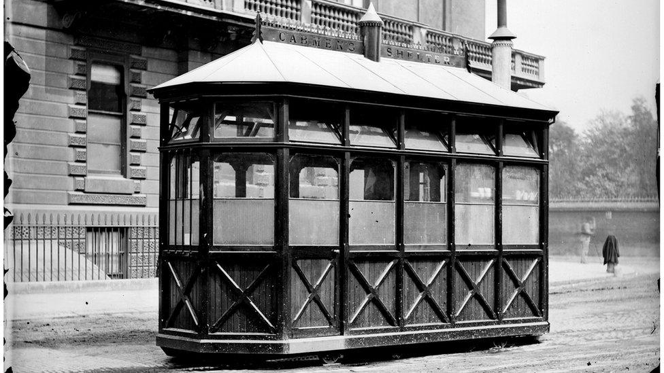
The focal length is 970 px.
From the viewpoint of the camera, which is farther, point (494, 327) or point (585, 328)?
point (585, 328)

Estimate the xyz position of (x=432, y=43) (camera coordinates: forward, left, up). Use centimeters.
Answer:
(3023, -314, 449)

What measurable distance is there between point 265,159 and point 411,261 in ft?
8.07

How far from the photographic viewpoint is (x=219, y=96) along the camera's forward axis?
11.2 m

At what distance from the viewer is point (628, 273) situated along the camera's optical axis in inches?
1148

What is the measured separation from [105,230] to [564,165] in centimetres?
3776

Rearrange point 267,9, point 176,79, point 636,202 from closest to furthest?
point 176,79 → point 636,202 → point 267,9

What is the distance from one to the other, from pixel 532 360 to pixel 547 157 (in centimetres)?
323

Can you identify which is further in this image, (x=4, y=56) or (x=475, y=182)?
(x=475, y=182)

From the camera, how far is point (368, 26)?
1359 centimetres

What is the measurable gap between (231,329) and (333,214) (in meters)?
1.86

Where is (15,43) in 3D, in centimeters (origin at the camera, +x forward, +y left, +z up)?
(1953, 639, 290)

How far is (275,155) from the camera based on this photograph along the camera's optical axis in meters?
11.3

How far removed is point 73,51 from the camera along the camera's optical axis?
20.8 m

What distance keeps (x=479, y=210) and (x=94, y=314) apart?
734cm

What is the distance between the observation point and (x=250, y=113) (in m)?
11.4

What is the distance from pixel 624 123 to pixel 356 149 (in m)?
6.41

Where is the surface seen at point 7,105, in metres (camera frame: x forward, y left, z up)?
(7.28, 2.45, 0.61)

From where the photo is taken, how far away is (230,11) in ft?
76.7

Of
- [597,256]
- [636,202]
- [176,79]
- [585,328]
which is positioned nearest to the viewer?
[176,79]

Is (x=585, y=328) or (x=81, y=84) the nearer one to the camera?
(x=585, y=328)

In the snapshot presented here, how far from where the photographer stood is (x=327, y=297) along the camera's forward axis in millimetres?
11586

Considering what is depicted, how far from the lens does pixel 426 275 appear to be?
1255cm
